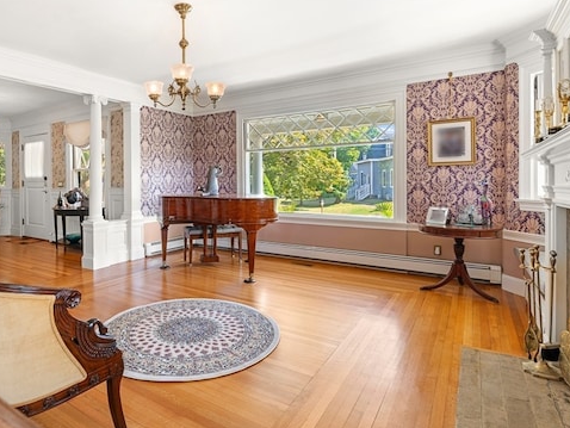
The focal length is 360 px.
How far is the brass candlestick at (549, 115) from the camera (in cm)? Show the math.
Opposite edges: (548, 96), (548, 134)
Real size: about 23.4 cm
Size in the image = 134 - 96 = 38 px
Depth = focal length * real size / size in the image = 360 * 23.4 / 38 = 221.7 cm
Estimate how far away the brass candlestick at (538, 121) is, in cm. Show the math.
Opposite edges: (538, 100), (538, 142)
Real size: about 29.7 cm
Size in the image = 142 - 100 = 42 px
Depth = focal length * real size / size in the image = 360 * 29.7 / 42 = 254.6 cm
